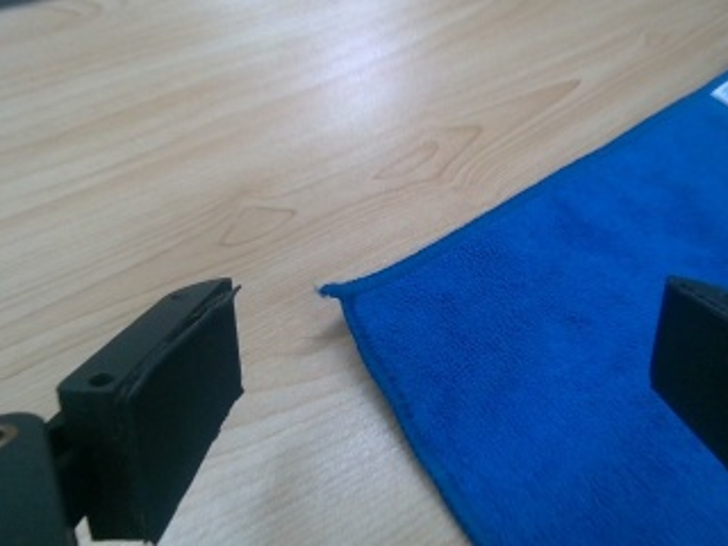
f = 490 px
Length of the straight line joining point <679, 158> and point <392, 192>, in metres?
Taking depth into account, point <679, 158> and point <392, 192> are 0.141 metres apart.
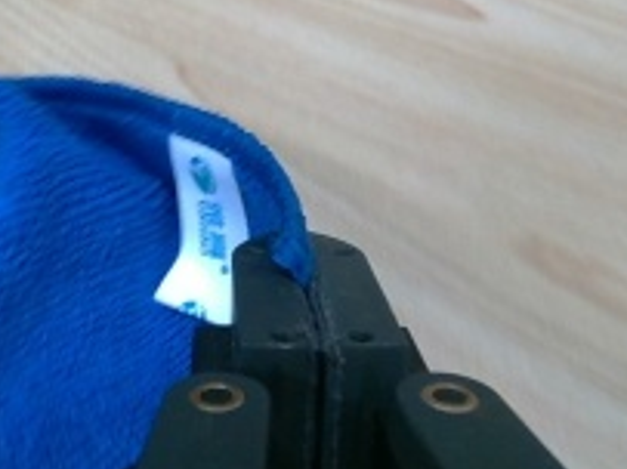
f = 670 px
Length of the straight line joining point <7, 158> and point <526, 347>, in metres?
Taking depth into account, point <7, 158> and point <526, 347> are 0.097 metres apart.
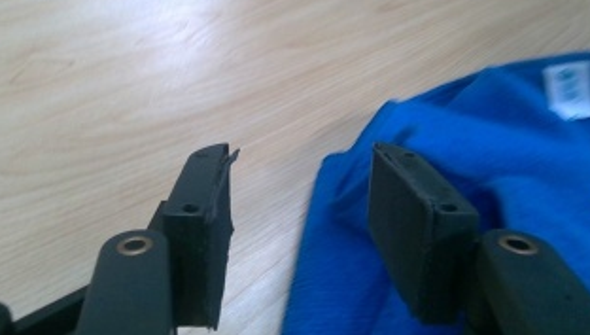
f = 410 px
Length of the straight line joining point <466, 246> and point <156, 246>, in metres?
Taking depth into account, point <466, 246> and point <156, 246> are 0.054 metres apart.
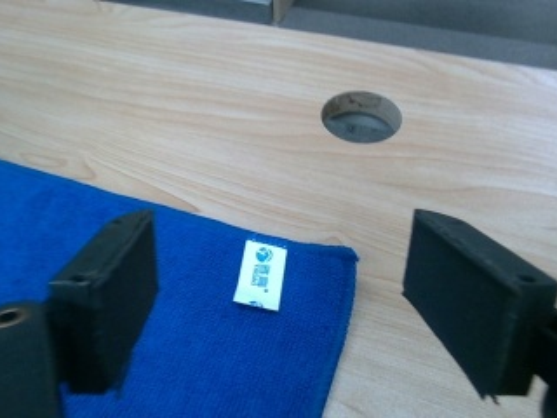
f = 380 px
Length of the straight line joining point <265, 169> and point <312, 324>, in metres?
Taking depth into account, point <265, 169> and point <312, 324> are 0.094 metres apart.
